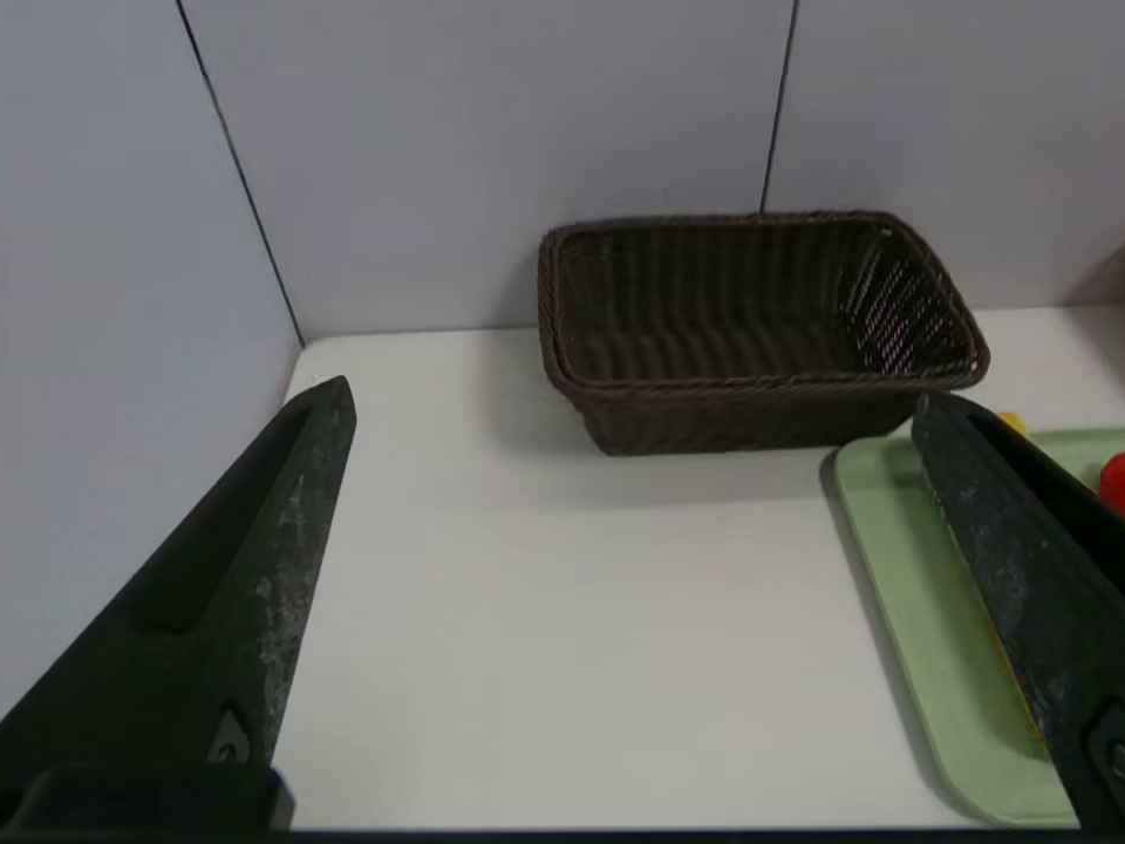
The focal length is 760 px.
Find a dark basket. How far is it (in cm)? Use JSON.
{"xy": [759, 329], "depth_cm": 64.3}
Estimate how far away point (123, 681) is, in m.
0.068
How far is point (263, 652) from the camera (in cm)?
8.5
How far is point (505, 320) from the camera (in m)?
0.676
